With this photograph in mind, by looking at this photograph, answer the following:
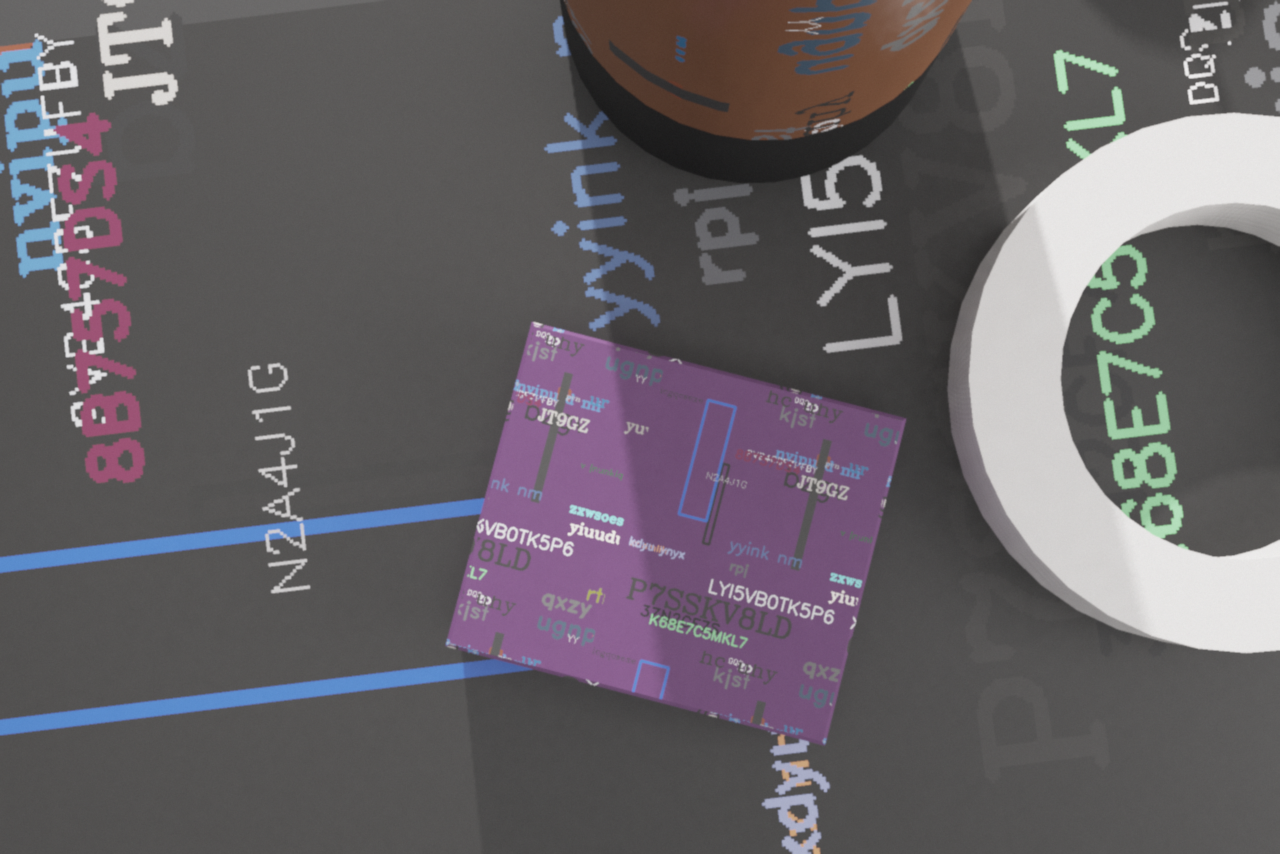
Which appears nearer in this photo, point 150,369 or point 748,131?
point 748,131

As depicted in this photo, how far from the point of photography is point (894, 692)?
35.9cm

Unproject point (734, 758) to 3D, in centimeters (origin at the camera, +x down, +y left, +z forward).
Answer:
(7.4, -2.1, 35.8)

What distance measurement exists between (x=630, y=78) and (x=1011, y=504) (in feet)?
0.390

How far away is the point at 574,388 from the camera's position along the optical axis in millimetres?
336

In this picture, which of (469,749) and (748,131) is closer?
(748,131)

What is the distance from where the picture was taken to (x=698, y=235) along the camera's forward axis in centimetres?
36.6

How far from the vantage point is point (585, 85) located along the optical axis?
36.8cm

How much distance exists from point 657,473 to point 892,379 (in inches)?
2.54

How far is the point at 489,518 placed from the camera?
0.334 m

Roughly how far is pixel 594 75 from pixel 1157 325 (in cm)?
13.9

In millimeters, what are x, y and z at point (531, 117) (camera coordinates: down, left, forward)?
(-71, 25, 369)

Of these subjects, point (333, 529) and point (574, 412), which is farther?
point (333, 529)

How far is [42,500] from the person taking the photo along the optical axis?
1.189ft

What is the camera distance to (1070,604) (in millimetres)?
359

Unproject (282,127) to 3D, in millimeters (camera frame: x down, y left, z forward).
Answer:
(-69, 82, 368)

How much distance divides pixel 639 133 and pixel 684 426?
6.9cm

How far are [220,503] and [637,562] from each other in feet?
0.326

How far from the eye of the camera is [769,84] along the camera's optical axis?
0.943ft

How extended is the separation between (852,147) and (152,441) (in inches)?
6.73

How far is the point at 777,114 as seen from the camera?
0.308 metres
